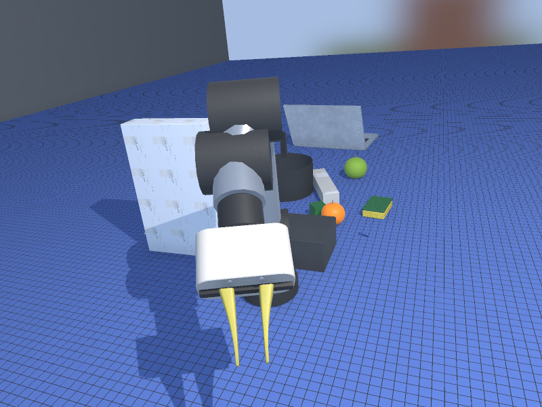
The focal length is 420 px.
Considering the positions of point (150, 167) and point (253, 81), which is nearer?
point (253, 81)

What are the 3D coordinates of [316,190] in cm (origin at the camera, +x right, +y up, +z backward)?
(13.8, 4.0, -125.5)

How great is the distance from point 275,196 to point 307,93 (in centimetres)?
230.0

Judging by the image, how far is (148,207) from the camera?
0.96 metres

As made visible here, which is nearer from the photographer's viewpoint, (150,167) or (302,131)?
(150,167)

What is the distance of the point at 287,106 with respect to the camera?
159.4 centimetres

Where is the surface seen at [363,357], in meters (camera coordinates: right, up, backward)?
(0.143, -0.238, -0.645)

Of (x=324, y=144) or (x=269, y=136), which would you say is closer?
(x=269, y=136)

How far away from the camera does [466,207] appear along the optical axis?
108.5 centimetres

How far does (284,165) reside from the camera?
133.8 cm

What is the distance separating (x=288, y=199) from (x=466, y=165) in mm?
617

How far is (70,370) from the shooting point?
2.204ft

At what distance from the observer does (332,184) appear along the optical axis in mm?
1211

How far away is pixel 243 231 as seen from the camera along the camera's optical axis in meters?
0.47

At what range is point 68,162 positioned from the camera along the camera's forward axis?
1.78 m

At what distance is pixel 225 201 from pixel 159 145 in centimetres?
43.4

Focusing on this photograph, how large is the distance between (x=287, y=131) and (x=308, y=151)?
34.1 cm
